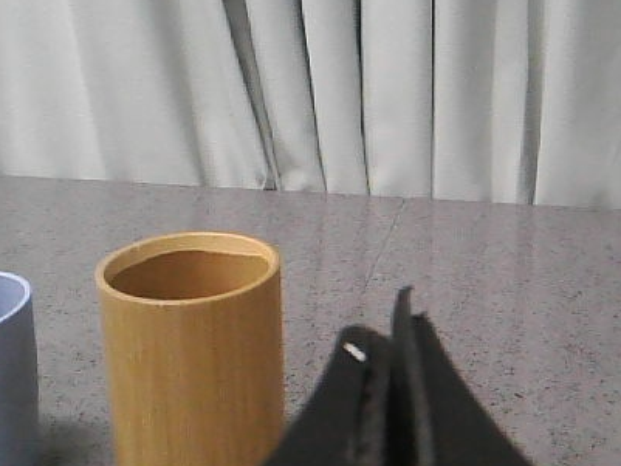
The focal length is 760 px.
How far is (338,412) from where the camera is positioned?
8.8 centimetres

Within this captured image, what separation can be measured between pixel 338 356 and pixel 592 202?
74.0cm

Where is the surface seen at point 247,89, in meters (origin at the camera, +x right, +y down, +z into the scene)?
(-0.068, -0.155, 0.819)

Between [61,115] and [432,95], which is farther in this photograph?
[61,115]

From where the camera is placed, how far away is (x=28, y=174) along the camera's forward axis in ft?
3.109

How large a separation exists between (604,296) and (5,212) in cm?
59.6

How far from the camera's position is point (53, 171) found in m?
0.937

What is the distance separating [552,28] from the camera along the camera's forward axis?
2.400ft

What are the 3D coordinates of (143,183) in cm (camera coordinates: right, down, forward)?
(-19.2, -5.8, 89.9)

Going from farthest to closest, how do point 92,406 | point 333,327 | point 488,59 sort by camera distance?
point 488,59 > point 333,327 > point 92,406

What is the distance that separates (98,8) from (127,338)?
1.963 feet

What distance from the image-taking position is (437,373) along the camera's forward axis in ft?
0.314

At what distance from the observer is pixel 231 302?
1.072 feet

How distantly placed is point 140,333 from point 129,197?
0.551 metres

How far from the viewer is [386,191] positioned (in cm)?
83.3

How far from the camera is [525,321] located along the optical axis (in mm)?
562

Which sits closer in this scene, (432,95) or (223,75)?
(432,95)

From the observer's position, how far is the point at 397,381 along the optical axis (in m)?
0.096

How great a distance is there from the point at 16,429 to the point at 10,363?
0.039 metres

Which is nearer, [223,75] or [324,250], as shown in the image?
[324,250]

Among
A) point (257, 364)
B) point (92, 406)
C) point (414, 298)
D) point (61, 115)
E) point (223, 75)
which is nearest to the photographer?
point (257, 364)

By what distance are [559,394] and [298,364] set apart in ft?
0.558

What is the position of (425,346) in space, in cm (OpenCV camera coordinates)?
(1.6, 1.5, 10.4)
